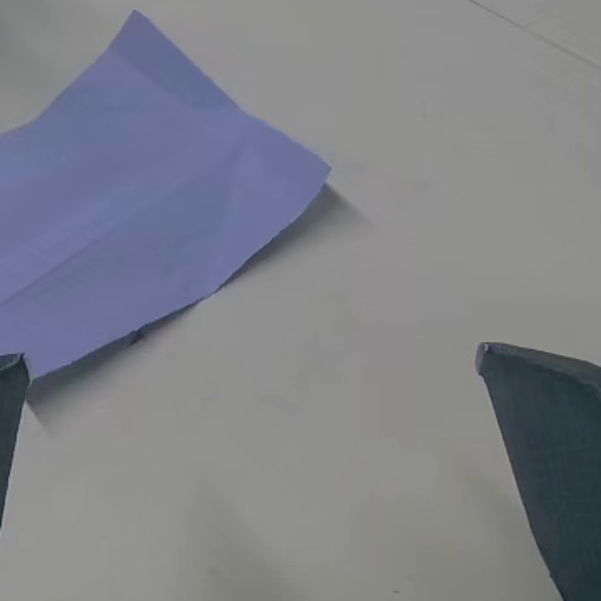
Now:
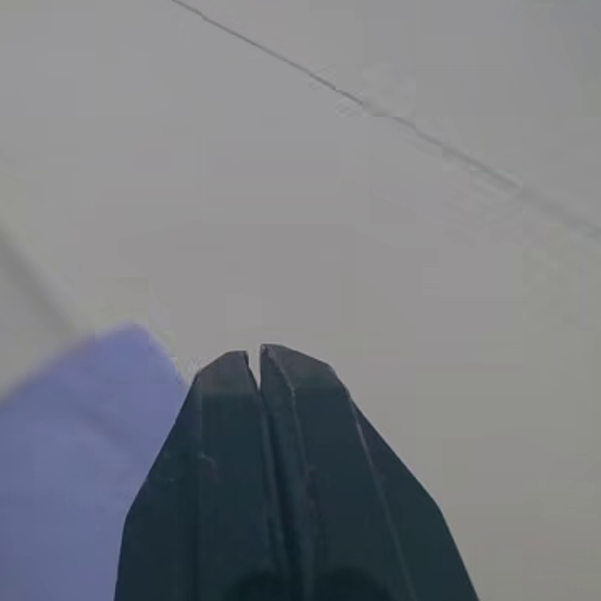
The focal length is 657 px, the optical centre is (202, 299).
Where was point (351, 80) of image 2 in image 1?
out of view
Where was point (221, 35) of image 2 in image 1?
out of view
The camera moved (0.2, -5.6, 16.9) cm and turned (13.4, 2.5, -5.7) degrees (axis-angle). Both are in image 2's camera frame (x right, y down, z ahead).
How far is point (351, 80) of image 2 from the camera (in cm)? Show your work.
Same point in image 1: out of view, so can't triangulate
Estimated depth ≈ 30.8 cm
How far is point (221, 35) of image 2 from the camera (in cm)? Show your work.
Same point in image 1: out of view, so can't triangulate
Estimated depth ≈ 34.7 cm
